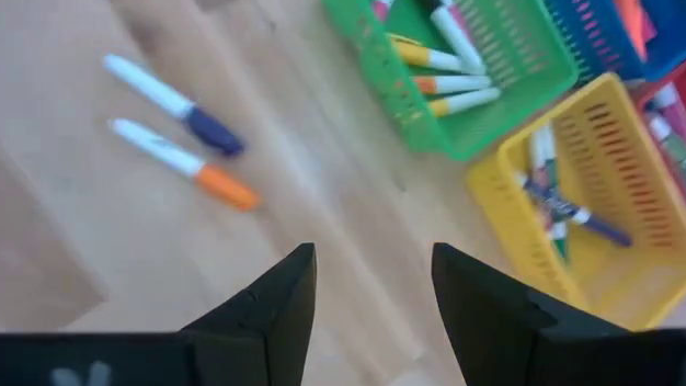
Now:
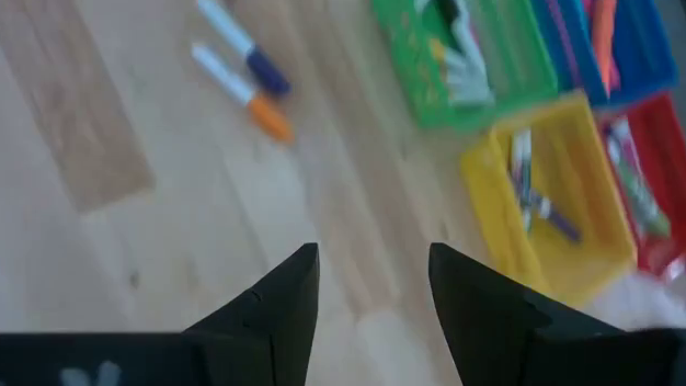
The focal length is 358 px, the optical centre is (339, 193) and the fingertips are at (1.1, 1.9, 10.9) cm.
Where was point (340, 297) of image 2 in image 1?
[353, 377]
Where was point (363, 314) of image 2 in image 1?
out of view
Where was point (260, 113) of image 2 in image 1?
[213, 183]
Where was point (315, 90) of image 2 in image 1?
[276, 138]
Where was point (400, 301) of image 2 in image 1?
[419, 360]
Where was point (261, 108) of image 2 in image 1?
[214, 177]
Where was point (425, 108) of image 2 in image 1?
[413, 128]
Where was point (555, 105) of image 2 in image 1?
[578, 90]
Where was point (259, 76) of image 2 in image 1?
[203, 138]
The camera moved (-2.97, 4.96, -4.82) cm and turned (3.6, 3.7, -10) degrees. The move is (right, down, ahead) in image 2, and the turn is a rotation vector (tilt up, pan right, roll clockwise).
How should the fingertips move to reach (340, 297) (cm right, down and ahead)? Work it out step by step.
Same point in image 1: (353, 377)
Lens distortion: small
Without the rotation = (353, 377) rotated by (-3.6, -3.7, 10) degrees = (295, 404)
Shift in y = 404 - 297 = 107 px
Pixels from centre = 404 - 193 = 211 px
Depth = (focal length * move down - pixels from centre * move ahead) / shift = (358 * 4.96 - 211 * (-4.82)) / 107 = (1775.68 - (-1017.02)) / 107 = 2792.7 / 107 = 26.1 cm
Right of the camera = (x - centre x) * depth / focal length = (340 - 339) * 26.1 / 358 = 0.1 cm
Down from the camera = (y - centre y) * depth / focal length = (297 - 193) * 26.1 / 358 = 7.6 cm
From the fingertips = (right, down, depth) - fingertips = (0.1, 7.6, 26.1) - (1.1, 1.9, 10.9) = (-1.0, 5.7, 15.2) cm
Is that point where the fingertips would close? no
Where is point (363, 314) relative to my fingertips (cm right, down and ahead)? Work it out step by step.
Same point in image 1: out of view, so can't triangulate
Depth ≈ 27.1 cm
Right of the camera = (x - centre x) * depth / focal length = (363 - 339) * 27.1 / 358 = 1.8 cm
Down from the camera = (y - centre y) * depth / focal length = (314 - 193) * 27.1 / 358 = 9.2 cm
From the fingertips = (right, down, depth) - fingertips = (1.8, 9.2, 27.1) - (1.1, 1.9, 10.9) = (0.7, 7.3, 16.2) cm
Is that point where the fingertips would close? no
